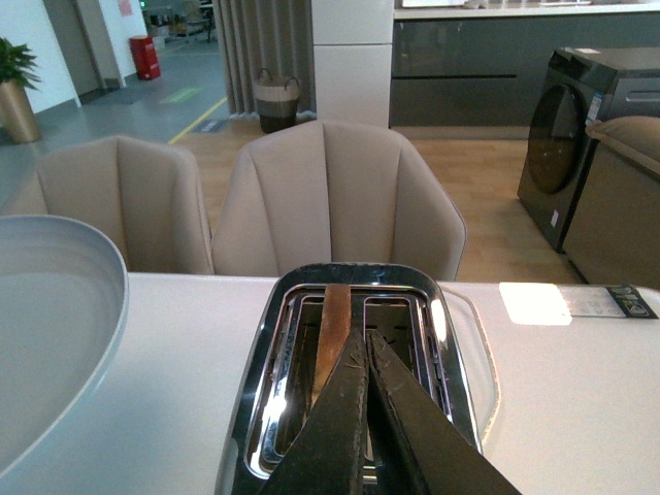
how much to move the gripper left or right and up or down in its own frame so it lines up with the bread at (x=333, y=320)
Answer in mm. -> Left 6 mm, then down 105 mm
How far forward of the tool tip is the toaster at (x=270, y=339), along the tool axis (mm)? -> Roughly 164 mm
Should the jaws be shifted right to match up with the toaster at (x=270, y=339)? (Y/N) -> N
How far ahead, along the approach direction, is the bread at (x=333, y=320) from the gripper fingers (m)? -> Roughly 0.137 m
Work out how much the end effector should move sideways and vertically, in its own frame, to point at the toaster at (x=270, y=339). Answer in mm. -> Left 54 mm, then down 147 mm
